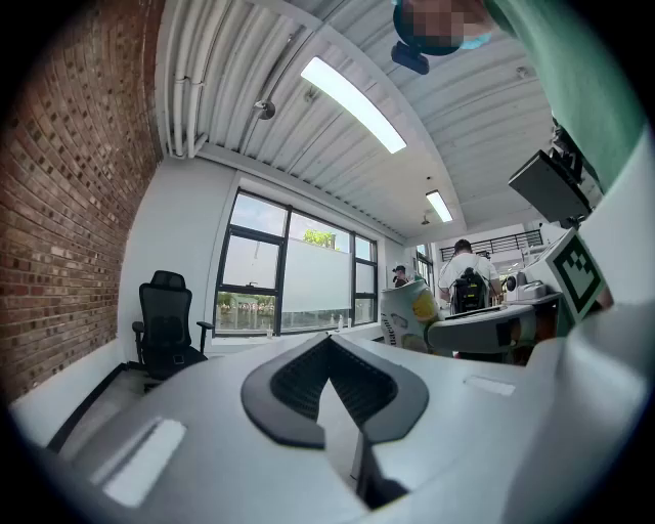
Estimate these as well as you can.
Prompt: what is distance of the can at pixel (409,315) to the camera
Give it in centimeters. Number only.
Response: 14.5

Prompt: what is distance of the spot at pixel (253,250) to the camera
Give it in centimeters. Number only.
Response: 215.0

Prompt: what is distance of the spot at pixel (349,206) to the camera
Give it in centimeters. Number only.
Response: 301.4

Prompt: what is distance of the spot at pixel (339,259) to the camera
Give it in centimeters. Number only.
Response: 318.9

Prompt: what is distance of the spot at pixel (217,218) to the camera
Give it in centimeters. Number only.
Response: 163.0

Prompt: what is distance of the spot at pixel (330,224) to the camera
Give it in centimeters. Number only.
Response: 313.8

